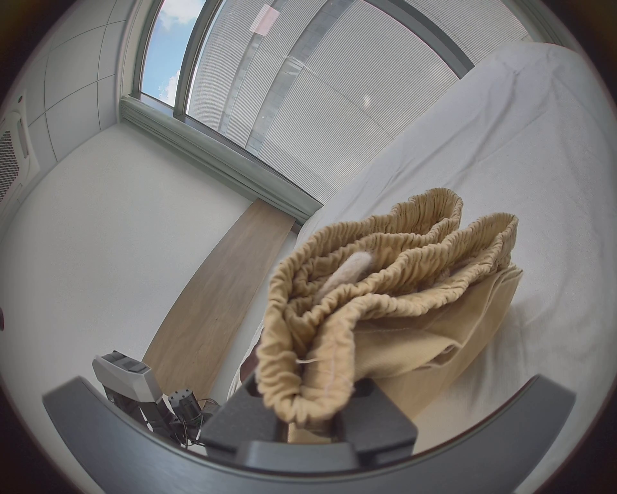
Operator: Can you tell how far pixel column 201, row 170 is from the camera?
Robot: Pixel column 201, row 170 sits about 127.5cm away.
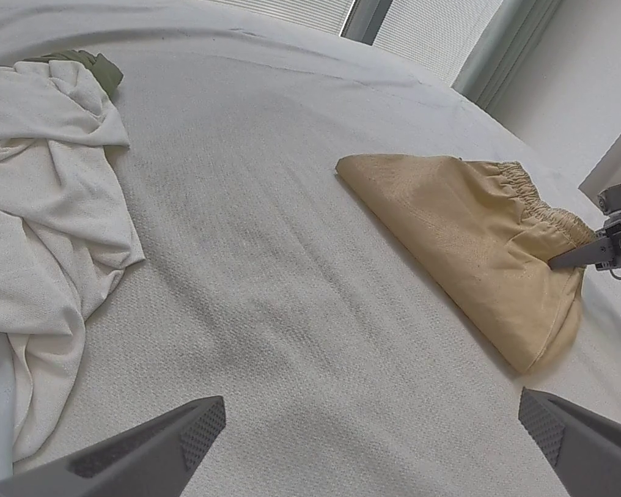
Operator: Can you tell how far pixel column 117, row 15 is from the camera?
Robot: Pixel column 117, row 15 sits about 47.4cm away.
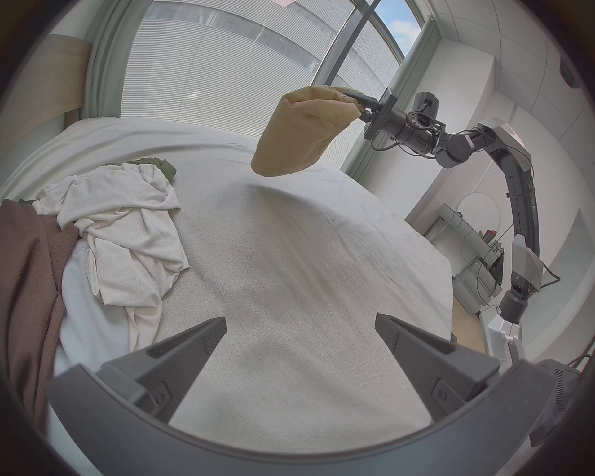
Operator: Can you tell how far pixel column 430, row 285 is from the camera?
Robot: Pixel column 430, row 285 sits about 40.7cm away.
